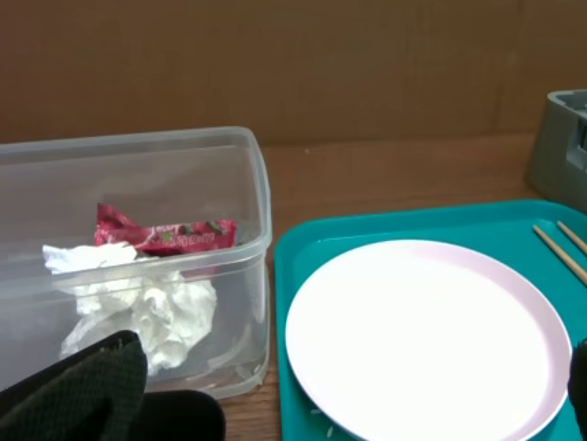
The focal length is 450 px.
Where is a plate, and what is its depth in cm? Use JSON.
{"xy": [427, 341], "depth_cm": 30.4}
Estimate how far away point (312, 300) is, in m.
0.318
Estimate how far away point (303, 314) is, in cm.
30.6
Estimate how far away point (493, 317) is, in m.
0.322
